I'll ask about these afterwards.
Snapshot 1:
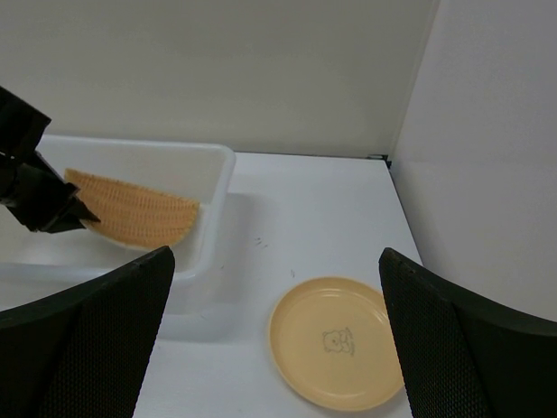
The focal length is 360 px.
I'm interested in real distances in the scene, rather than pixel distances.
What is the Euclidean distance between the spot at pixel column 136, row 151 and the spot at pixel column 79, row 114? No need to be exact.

298 mm.

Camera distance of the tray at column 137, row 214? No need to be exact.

604 mm.

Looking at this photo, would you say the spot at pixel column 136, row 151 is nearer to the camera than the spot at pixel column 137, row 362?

No.

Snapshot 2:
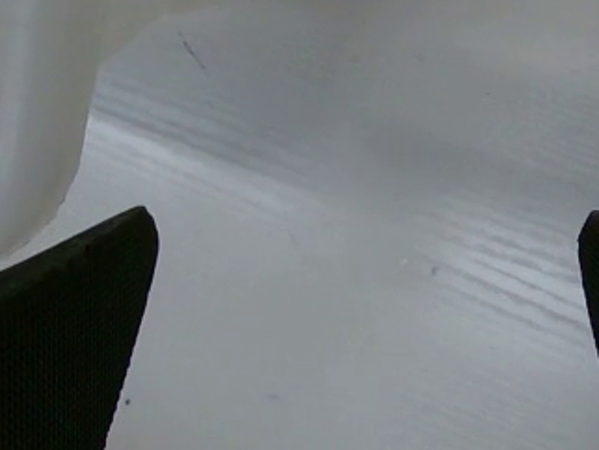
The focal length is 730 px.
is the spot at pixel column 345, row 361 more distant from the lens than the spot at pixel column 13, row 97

Yes.

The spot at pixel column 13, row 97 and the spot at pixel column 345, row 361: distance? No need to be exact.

189 mm.

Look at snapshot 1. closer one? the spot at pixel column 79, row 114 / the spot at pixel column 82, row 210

The spot at pixel column 82, row 210.

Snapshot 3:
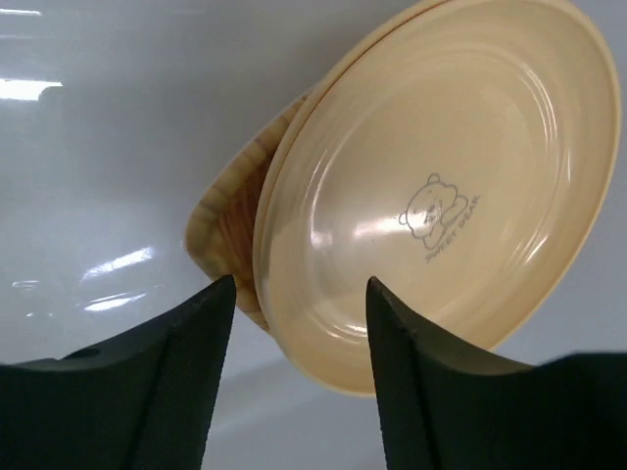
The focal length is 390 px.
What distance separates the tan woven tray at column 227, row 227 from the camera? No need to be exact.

145 mm.

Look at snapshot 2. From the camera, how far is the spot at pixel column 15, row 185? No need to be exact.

145 mm.

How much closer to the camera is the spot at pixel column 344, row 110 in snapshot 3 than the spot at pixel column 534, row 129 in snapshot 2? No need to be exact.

95 mm.

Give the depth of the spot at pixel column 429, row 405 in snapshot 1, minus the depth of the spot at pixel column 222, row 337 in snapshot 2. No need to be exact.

-210 mm.

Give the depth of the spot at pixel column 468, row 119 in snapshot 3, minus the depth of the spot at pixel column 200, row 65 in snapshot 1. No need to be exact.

-569 mm.

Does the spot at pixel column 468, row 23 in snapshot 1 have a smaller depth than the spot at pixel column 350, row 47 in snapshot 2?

No.

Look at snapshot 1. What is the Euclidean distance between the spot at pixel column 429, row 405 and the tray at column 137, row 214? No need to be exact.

582 mm.

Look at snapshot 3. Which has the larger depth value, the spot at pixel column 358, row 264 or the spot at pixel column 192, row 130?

The spot at pixel column 358, row 264.

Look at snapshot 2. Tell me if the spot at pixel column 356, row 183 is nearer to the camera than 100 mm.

No.

